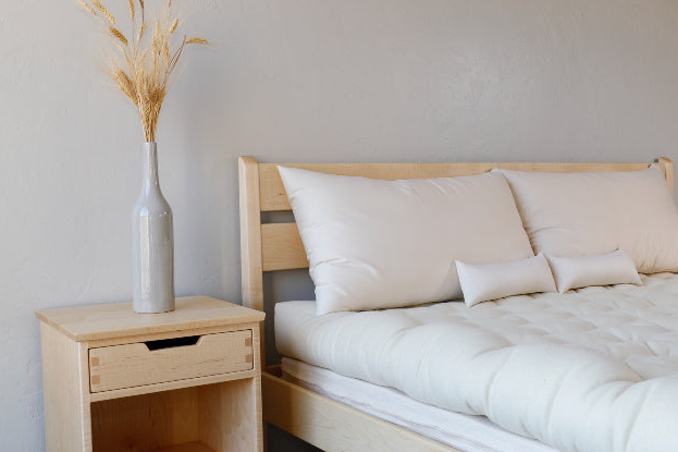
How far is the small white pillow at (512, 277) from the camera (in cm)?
217.2
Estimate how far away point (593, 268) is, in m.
2.40
